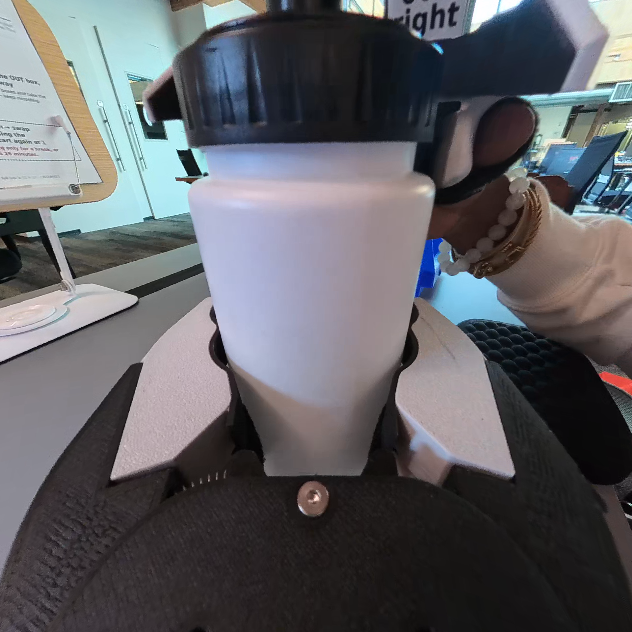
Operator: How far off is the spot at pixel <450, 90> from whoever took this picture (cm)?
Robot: It's about 8.2 cm away.
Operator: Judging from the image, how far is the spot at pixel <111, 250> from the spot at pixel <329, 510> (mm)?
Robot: My estimate is 3887 mm.
